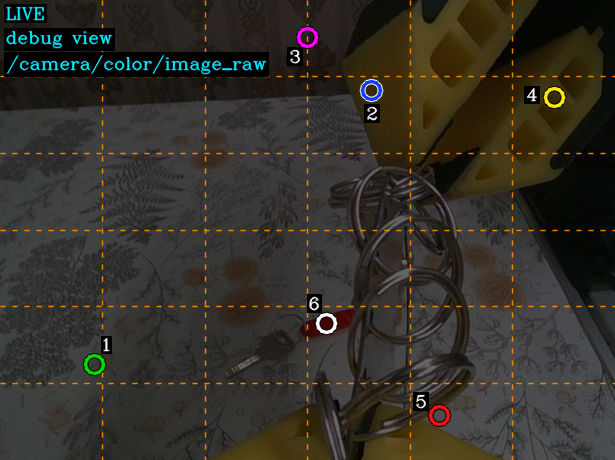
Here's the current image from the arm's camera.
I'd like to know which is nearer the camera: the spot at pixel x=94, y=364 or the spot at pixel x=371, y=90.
The spot at pixel x=371, y=90.
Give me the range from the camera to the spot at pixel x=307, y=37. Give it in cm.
About 64.3cm.
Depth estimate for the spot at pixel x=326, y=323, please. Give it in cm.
About 35.7cm.
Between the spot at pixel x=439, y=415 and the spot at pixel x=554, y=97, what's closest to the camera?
The spot at pixel x=554, y=97.
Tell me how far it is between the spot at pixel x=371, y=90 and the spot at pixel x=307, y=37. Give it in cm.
About 55.2cm.
